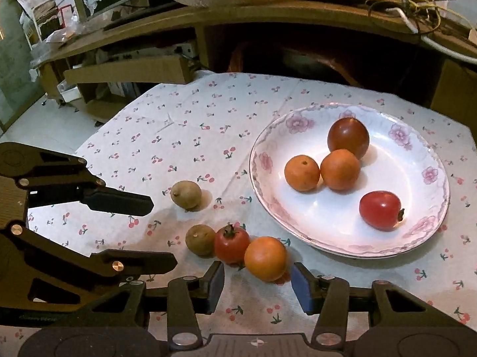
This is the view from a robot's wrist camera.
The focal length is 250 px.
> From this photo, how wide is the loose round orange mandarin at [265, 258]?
3.0 centimeters
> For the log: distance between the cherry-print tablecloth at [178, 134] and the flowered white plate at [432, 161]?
29.4 centimeters
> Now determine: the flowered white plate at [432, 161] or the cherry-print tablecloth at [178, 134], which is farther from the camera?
The cherry-print tablecloth
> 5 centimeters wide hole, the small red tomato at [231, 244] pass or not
Yes
